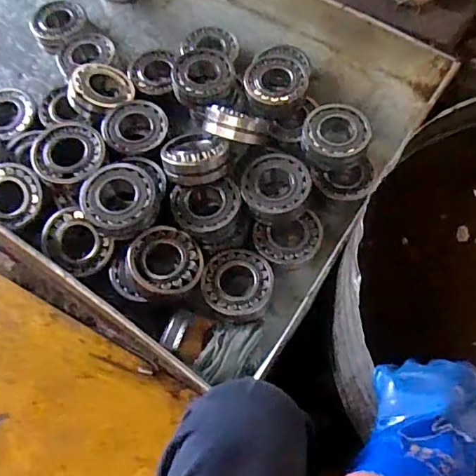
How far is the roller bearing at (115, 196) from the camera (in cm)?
78.9
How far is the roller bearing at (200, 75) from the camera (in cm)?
93.8
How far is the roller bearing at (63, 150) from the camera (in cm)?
80.6
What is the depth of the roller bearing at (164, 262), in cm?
76.8
